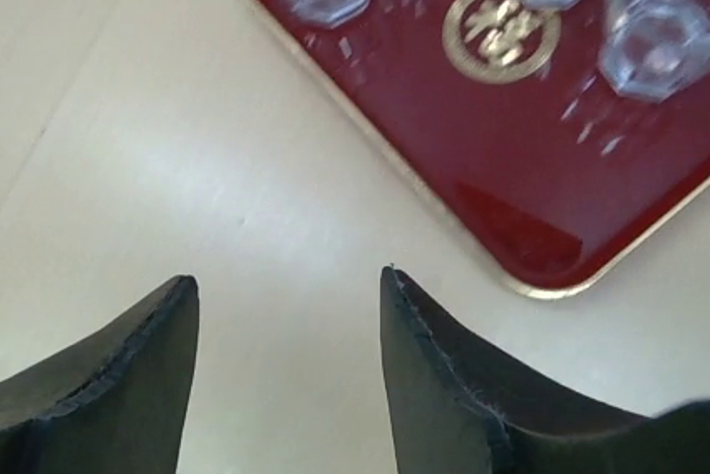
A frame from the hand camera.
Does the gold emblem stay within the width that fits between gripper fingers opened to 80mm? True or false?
true
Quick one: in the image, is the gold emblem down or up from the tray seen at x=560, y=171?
up
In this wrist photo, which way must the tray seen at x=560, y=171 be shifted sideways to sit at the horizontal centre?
left
